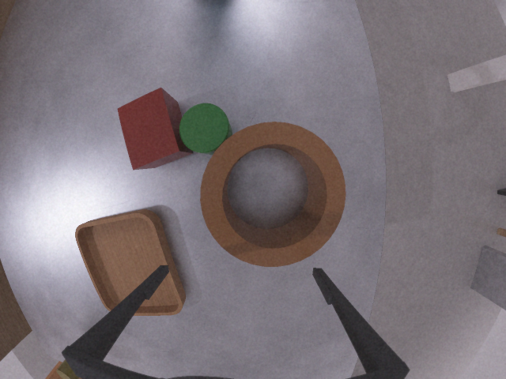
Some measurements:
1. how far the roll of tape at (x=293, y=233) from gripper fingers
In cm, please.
About 5.7 cm straight-line.
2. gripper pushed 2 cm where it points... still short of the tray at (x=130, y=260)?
Yes.
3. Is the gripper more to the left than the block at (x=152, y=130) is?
No.
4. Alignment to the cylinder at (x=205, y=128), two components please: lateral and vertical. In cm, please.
It needs 2.5 cm to the left and 10.2 cm up.
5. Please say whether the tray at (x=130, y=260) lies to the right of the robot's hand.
No.
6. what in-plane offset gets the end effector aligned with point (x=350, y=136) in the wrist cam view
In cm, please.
That's 10.6 cm to the right and 10.5 cm up.
